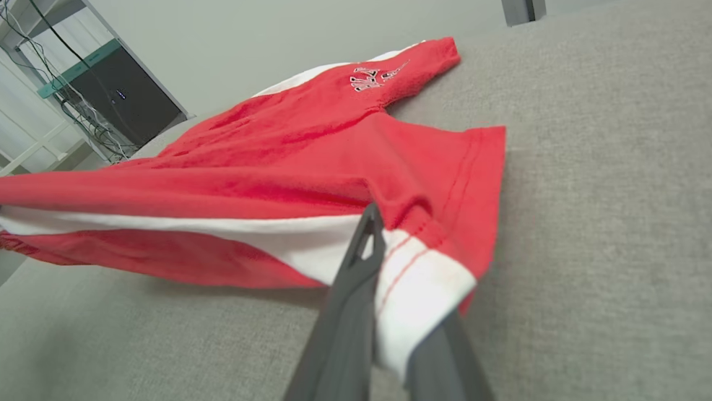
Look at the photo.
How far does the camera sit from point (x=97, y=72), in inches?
69.5 in.

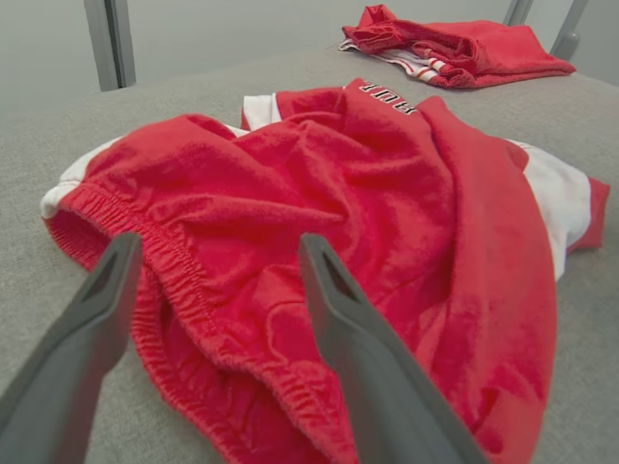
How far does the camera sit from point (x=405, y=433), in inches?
2.5 in.

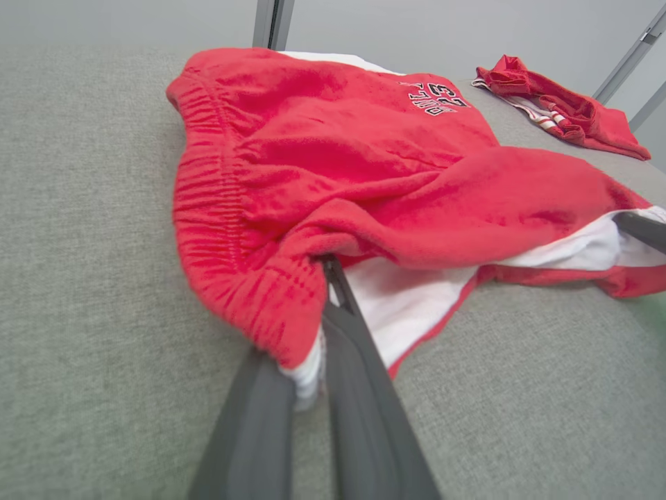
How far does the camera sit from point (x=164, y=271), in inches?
5.5 in.

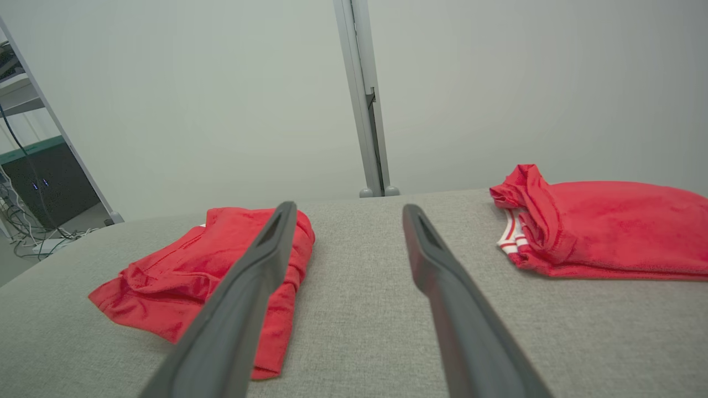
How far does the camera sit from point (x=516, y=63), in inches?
22.3 in.

